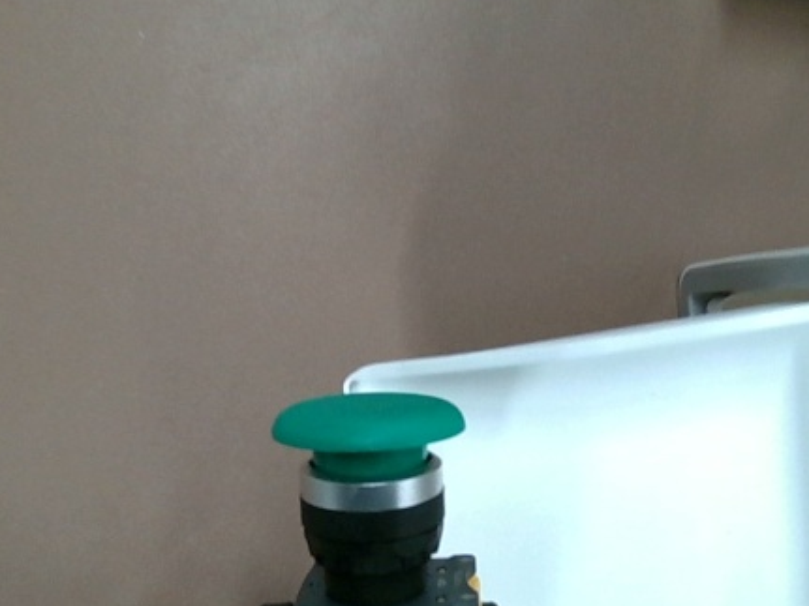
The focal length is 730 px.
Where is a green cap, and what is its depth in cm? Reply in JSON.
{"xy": [368, 421], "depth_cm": 14.0}
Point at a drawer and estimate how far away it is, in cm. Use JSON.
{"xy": [665, 486], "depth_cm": 26.7}
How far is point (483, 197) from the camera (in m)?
0.330
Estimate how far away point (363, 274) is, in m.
0.329
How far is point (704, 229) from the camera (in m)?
0.343
